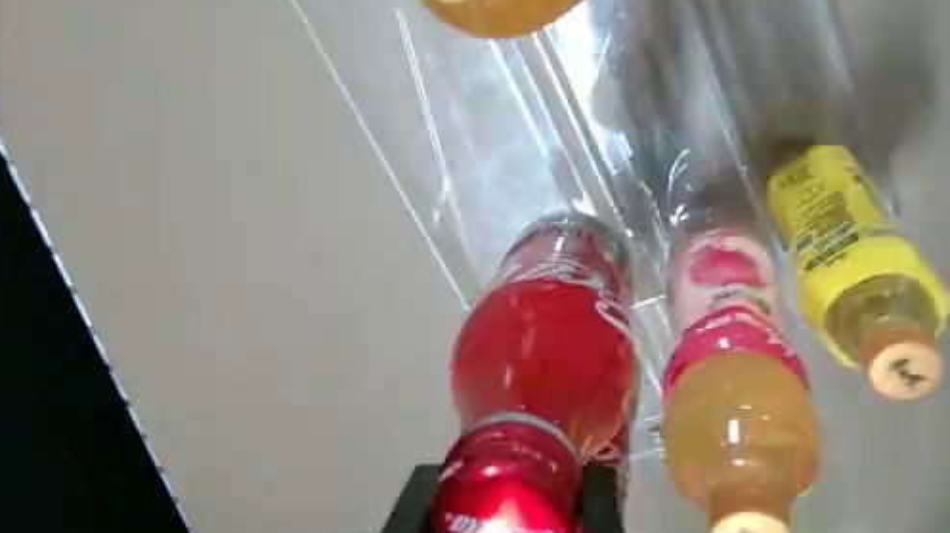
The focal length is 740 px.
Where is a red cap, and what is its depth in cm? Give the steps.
Location: (511, 472)
Edges: (436, 495), (575, 510)
Apparent size = √((575 - 436)² + (510 - 495)²) = 140 px
True size ≈ 2.5 cm
Depth = focal length × true size / apparent size = 740 × 2.5 / 140 = 13.2 cm
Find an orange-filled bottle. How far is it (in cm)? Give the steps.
Location: (740, 432)
Edges: (666, 405), (807, 388)
Apparent size = √((807 - 666)² + (405 - 388)²) = 142 px
True size ≈ 5.9 cm
Depth = focal length × true size / apparent size = 740 × 5.9 / 142 = 30.7 cm
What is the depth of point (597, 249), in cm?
24.5
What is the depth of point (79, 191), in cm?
60.0
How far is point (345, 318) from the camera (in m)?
0.61
